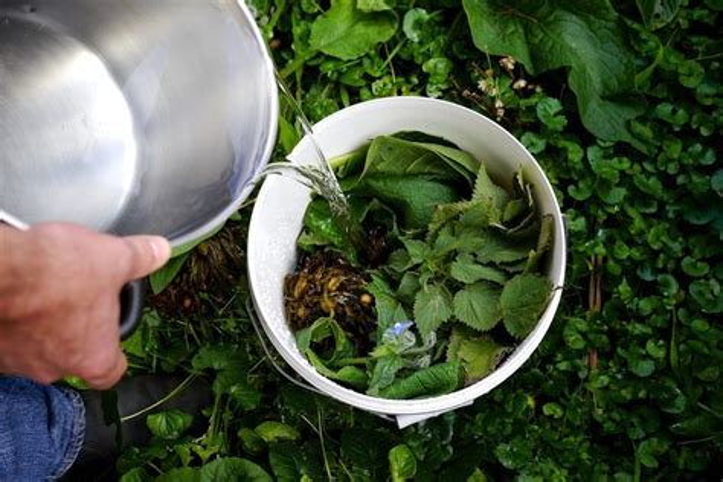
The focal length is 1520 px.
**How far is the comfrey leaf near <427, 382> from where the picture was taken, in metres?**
1.393 m

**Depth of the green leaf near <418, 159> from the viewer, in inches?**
57.0 in

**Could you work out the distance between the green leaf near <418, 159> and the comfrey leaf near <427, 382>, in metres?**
0.214 m

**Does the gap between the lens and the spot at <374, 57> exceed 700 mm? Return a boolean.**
true

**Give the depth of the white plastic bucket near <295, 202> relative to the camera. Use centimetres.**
145.5 cm

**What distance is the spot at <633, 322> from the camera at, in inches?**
58.5 in

